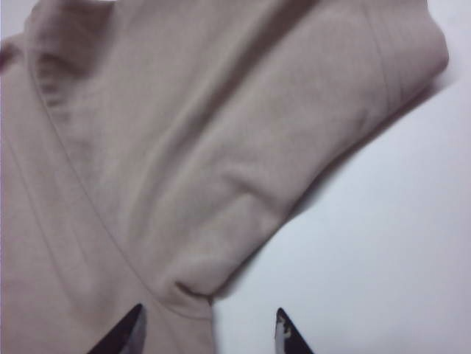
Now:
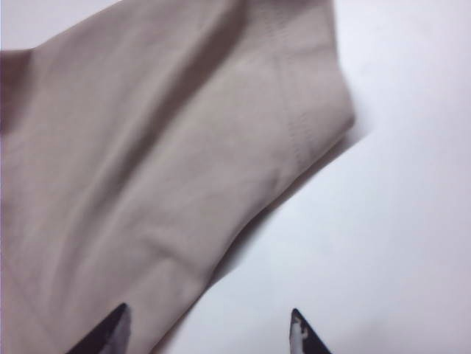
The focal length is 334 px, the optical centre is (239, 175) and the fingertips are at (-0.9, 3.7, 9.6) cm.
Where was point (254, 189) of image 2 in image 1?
[341, 128]
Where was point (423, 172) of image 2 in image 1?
out of view
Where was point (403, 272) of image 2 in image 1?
out of view
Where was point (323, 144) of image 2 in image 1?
[415, 85]
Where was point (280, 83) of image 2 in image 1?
[369, 29]
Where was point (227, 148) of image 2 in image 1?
[313, 90]
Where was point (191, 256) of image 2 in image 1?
[273, 190]
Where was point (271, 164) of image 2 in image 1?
[360, 104]
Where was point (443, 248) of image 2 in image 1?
out of view
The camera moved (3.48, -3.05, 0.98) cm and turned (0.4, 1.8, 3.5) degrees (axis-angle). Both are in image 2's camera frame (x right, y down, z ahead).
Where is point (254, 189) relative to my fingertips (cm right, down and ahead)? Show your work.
Same point in image 1: (341, 128)
Lens distortion: small
With the camera's turn undone = (341, 128) rotated by (-0.4, -1.8, -3.5) degrees = (327, 125)
Parallax in x = 327 − 254 = 73 px
Pixels from centre = 327 − 239 = 88 px
Depth = (focal length × move right − pixels from centre × move ahead) / parallax = (334 × 3.48 − 88 × 0.98) / 73 = (1162.32 − 86.24) / 73 = 1076.08 / 73 = 14.7 cm
Right of the camera = (x − centre x) × depth / focal length = (254 − 239) × 14.7 / 334 = 0.7 cm
Down from the camera = (y − centre y) × depth / focal length = (189 − 175) × 14.7 / 334 = 0.6 cm
From the fingertips = (right, down, depth) − fingertips = (0.7, 0.6, 14.7) − (-0.9, 3.7, 9.6) = (1.6, -3.1, 5.1) cm
If I closed now, would that point be between the fingertips? no
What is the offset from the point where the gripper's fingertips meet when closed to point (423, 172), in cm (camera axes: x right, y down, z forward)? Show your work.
Same point in image 1: out of view, so can't triangulate
Depth by eye ≈ 13.0 cm
Right of the camera = (x − centre x) × depth / focal length = (423 − 239) × 13.0 / 334 = 7.2 cm
Down from the camera = (y − centre y) × depth / focal length = (172 − 175) × 13.0 / 334 = -0.1 cm
From the fingertips = (right, down, depth) − fingertips = (7.2, -0.1, 13.0) − (-0.9, 3.7, 9.6) = (8.1, -3.8, 3.4) cm
If I closed now, would that point be between the fingertips? no
